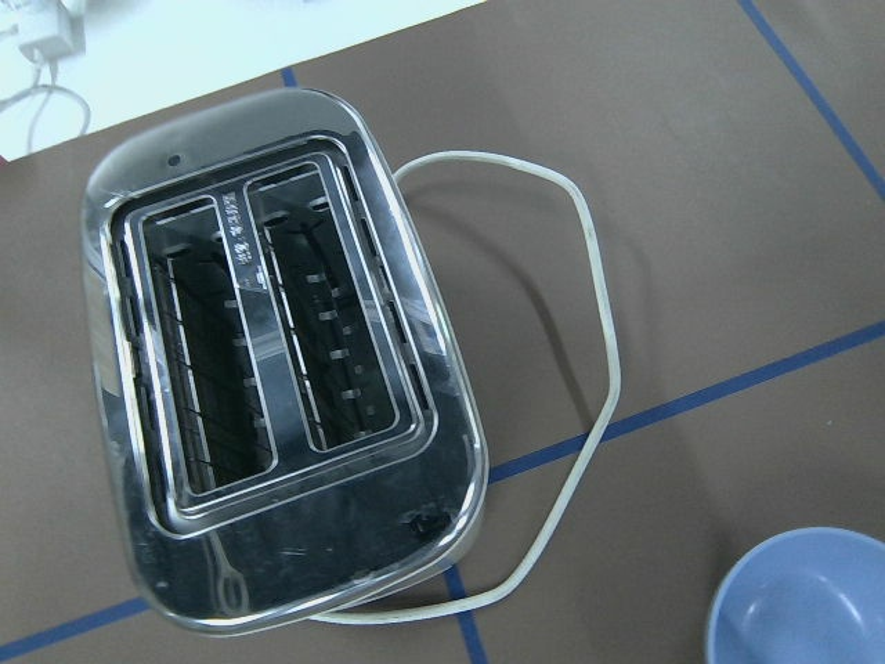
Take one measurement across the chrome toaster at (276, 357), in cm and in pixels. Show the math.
Real size ≈ 15.8 cm
Edges: (99, 402), (445, 315)
Apparent size = √((445 − 99)² + (402 − 315)²) = 357 px
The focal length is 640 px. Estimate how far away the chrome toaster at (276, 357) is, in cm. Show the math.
Distance = focal length × real size ÷ apparent size = 640 × 15.8 ÷ 357 = 28.3 cm
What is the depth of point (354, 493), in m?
0.259
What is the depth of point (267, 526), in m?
0.256
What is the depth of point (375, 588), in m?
0.252
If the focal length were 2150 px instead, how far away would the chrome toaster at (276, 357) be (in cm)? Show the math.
Distance = focal length × real size ÷ apparent size = 2150 × 15.8 ÷ 357 = 95.2 cm
